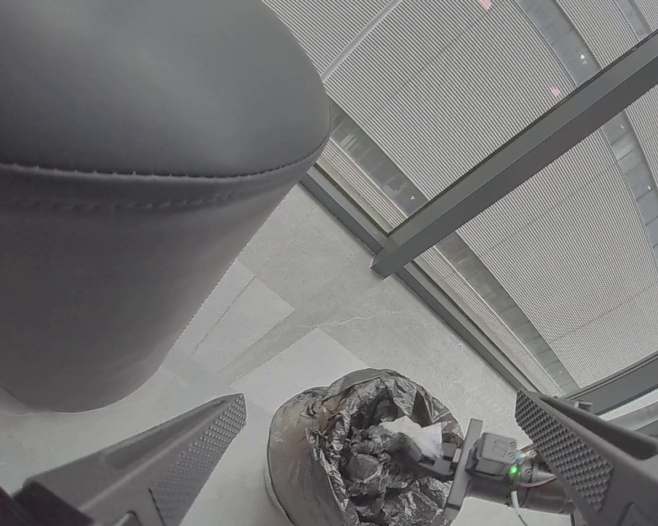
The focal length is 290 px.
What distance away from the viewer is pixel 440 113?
73.8 cm

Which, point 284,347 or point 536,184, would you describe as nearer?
point 284,347

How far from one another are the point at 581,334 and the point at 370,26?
147.7 cm

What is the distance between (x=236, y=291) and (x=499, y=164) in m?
0.730

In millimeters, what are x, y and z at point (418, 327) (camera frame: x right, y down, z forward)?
(290, 217, 896)

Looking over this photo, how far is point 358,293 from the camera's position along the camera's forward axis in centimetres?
81.1

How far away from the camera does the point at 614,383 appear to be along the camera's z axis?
38.71 inches

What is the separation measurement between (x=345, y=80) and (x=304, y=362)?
793 mm

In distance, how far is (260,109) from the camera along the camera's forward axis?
0.360 feet

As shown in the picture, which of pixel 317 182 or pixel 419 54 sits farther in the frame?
pixel 317 182

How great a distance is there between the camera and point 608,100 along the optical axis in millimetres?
432

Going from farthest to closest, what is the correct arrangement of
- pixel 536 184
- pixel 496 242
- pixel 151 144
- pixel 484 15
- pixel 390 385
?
pixel 496 242 > pixel 536 184 > pixel 484 15 > pixel 390 385 > pixel 151 144

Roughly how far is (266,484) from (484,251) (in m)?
0.934

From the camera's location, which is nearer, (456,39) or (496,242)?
(456,39)

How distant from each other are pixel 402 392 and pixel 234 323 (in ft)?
1.107

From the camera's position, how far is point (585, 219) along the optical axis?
71.5 centimetres

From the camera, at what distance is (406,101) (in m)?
0.753

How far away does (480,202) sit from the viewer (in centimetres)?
69.9

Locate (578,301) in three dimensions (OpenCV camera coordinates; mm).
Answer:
(1000, 167, 880)

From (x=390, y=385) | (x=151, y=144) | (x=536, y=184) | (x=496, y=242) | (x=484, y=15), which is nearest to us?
(x=151, y=144)

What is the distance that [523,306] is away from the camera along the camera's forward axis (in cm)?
98.3

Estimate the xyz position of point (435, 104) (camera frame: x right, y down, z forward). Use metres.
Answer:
(0.301, -0.471, 0.729)

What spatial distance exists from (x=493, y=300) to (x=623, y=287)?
1.885ft
